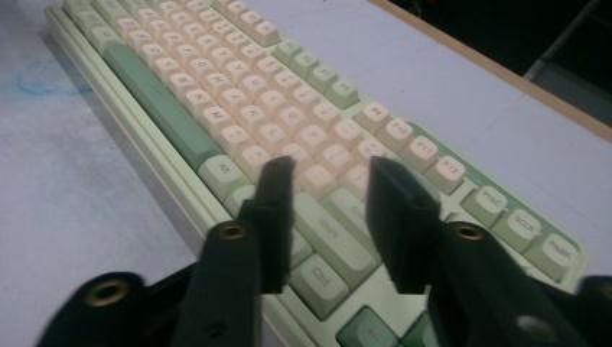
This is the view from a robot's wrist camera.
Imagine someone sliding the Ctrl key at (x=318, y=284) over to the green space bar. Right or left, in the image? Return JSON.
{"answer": "left"}
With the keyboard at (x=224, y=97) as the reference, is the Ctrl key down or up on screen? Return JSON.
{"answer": "down"}
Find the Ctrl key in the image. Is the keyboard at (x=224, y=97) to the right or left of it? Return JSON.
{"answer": "left"}
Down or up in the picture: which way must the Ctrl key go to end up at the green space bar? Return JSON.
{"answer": "up"}
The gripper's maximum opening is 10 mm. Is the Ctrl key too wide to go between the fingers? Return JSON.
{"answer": true}
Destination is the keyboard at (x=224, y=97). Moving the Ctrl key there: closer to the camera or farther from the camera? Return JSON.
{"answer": "farther"}
